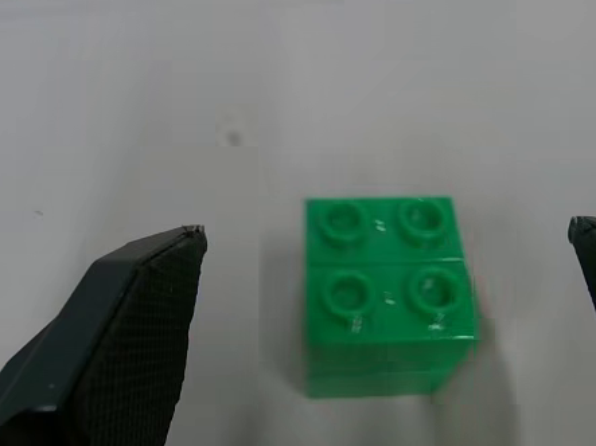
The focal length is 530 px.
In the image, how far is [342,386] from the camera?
112mm

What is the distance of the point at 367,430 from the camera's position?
11.7 centimetres

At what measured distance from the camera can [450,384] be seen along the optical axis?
0.391 feet

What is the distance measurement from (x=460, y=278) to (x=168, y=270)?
5.5 centimetres

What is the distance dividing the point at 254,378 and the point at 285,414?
0.035 feet

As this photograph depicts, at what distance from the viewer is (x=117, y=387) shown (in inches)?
2.62

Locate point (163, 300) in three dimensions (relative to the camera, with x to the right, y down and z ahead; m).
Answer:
(-0.020, 0.012, 0.081)

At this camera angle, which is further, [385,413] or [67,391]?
[385,413]

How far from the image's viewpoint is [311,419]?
11.8cm

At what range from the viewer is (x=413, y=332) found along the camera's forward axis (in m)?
0.097

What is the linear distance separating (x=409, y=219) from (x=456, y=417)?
0.046 metres

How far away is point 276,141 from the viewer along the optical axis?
0.549 ft

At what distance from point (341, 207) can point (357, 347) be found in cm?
2.9

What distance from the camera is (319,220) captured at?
0.108 m

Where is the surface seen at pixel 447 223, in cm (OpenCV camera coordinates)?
(3.1, 0.0, 10.7)

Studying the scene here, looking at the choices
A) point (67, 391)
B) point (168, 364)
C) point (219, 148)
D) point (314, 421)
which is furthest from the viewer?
point (219, 148)

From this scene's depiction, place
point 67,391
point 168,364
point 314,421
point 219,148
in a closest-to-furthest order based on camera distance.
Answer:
1. point 67,391
2. point 168,364
3. point 314,421
4. point 219,148

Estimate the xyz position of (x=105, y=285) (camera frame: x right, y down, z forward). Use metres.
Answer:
(-0.025, 0.008, 0.072)

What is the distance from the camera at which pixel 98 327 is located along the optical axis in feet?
0.213

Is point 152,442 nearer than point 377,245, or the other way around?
point 152,442

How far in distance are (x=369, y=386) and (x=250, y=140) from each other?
0.288 feet

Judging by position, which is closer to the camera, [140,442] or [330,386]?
[140,442]
